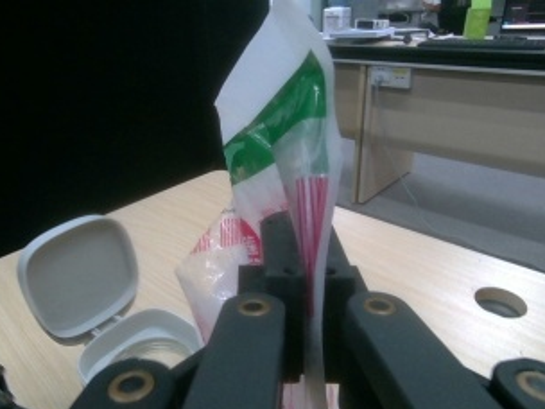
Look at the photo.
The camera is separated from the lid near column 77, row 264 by 25.6 cm.
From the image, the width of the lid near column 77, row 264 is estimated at 7.4 cm.
